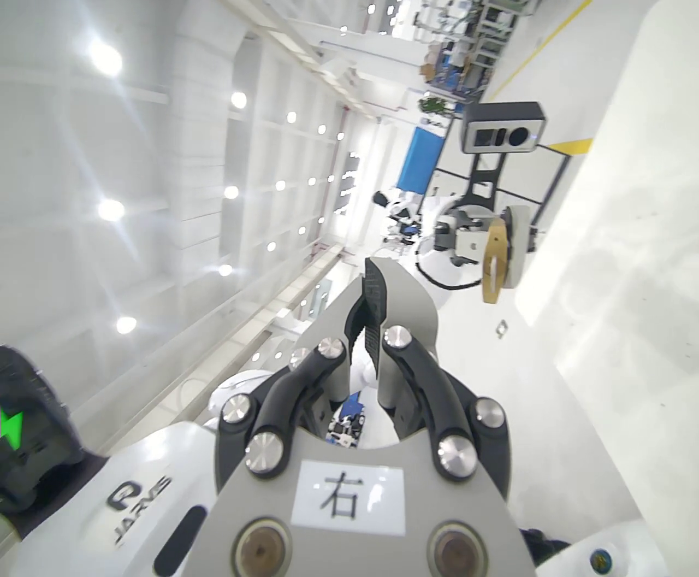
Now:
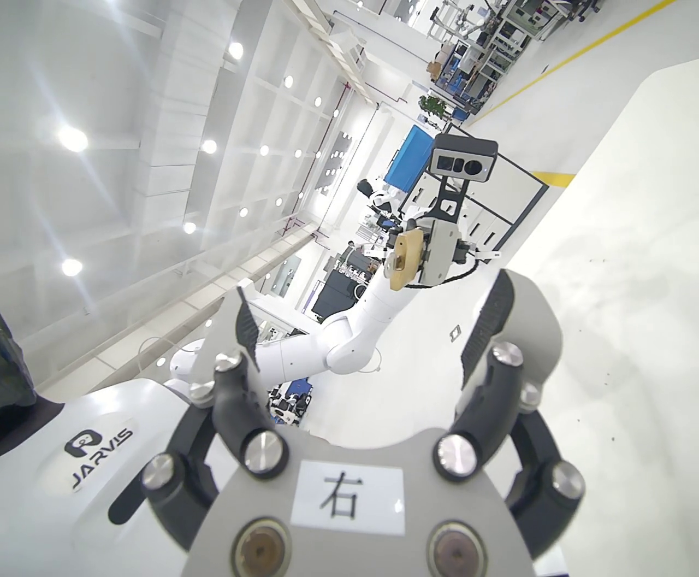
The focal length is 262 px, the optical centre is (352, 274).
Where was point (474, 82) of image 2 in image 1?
[470, 73]
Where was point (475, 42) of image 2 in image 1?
[463, 35]
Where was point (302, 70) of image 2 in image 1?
[302, 104]
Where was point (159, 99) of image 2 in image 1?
[179, 159]
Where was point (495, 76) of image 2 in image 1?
[489, 62]
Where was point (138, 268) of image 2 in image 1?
[184, 316]
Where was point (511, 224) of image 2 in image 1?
[539, 203]
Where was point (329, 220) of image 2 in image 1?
[352, 238]
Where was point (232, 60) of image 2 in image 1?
[237, 109]
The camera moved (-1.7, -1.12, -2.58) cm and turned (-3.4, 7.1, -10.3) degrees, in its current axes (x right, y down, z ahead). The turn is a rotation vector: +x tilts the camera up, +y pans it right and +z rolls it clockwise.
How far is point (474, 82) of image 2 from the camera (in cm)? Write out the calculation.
Same point in image 1: (470, 73)
Lens distortion: too large to triangulate
Depth: about 480.2 cm
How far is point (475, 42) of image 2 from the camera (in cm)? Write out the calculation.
Same point in image 1: (463, 35)
Lens distortion: too large to triangulate
Depth: about 440.6 cm
